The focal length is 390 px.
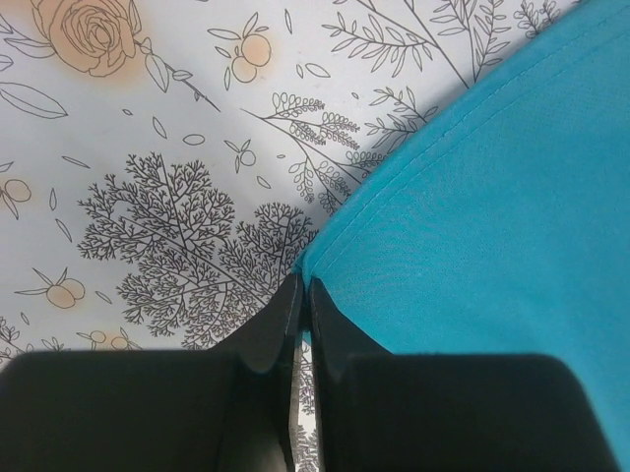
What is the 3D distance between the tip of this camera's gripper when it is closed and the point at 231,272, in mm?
32

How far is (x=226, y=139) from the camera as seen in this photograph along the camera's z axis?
139 mm

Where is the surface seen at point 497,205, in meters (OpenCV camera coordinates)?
(0.079, -0.014, 0.160)

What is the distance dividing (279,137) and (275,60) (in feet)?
0.085

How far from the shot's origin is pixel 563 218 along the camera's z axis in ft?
0.548

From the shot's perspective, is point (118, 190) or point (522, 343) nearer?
point (118, 190)

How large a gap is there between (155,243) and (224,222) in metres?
0.028

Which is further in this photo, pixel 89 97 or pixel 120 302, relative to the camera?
pixel 120 302

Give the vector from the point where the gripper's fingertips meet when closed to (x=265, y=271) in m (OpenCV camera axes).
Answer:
(-0.016, -0.005, 0.012)

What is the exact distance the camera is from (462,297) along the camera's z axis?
0.572 ft

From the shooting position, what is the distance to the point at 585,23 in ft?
0.456

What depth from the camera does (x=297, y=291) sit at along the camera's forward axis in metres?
0.124

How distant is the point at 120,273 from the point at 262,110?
0.085m

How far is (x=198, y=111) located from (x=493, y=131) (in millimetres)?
111

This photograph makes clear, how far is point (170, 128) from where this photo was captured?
0.135 meters

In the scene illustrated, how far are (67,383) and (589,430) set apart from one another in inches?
1.66

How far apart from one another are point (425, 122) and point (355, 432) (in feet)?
0.452

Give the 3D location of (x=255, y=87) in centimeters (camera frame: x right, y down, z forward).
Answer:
(-1.8, -5.3, 13.4)

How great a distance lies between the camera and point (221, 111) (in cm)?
13.5

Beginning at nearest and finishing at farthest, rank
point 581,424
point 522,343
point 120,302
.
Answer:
point 581,424 → point 120,302 → point 522,343

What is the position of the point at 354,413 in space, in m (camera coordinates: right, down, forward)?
(0.004, 0.014, 0.031)

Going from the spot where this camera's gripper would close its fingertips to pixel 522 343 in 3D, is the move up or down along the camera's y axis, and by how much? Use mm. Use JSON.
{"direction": "down", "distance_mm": 33}

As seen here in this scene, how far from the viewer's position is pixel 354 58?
0.135m

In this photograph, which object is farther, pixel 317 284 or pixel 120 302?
pixel 120 302

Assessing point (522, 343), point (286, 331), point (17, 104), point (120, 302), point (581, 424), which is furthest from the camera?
point (522, 343)

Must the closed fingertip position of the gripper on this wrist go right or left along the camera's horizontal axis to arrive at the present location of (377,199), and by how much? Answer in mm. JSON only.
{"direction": "right", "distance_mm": 29}

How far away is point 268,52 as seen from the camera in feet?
0.428
